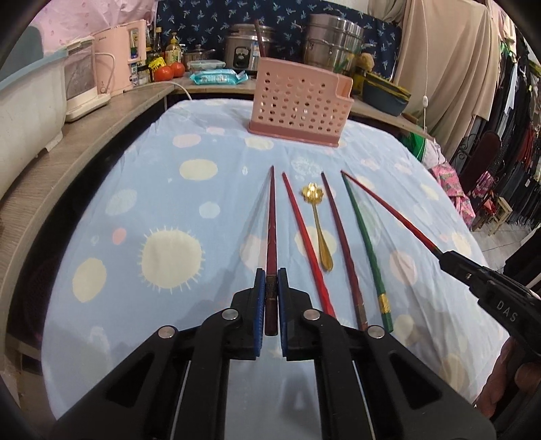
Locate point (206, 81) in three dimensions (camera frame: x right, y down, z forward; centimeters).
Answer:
(-21.8, -46.6, 56.6)

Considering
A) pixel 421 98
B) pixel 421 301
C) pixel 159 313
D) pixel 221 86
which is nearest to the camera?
pixel 159 313

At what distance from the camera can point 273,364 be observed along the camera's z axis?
0.13 m

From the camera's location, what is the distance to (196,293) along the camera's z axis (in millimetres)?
156

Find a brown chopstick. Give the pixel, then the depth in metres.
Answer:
(342, 237), 0.221 metres

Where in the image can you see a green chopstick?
[365,237]

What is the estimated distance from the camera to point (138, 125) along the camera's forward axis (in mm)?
356

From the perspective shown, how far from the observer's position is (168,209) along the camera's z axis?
21.0 cm

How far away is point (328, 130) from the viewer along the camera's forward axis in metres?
0.37

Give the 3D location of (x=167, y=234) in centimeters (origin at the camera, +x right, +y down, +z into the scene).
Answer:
(-10.2, 1.5, 18.8)

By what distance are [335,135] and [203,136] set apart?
25.1 centimetres

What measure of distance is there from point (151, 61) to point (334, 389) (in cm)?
112.9

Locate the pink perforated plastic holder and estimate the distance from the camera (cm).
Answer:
(299, 102), 31.9 cm

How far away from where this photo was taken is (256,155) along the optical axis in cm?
30.4

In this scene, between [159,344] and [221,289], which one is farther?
[221,289]

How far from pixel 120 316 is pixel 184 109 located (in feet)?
1.48

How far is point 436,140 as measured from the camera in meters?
1.02

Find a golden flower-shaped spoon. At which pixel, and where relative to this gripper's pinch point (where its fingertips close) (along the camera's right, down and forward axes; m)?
(318,220), offset (0.055, -0.034, 0.105)

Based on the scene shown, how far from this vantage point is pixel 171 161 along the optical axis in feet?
0.88

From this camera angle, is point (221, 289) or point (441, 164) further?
point (441, 164)

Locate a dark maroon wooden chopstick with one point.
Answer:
[271, 234]

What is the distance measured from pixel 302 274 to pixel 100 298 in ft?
0.63

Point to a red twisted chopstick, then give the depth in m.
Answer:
(306, 237), 0.213 m
